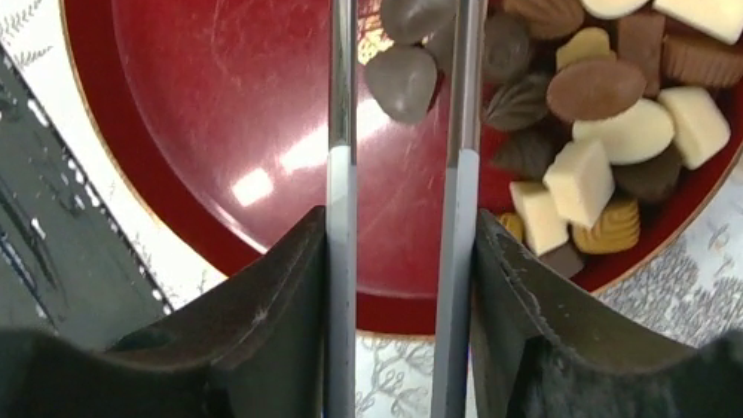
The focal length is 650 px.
**After turning this image 90 degrees to the right, is the red plate seen at (x=214, y=2) in the bottom or top half?**
top

**A card covers exactly one half of the image, right or left. Which half must it be if the chocolate seen at (x=593, y=69) is showing?**
left

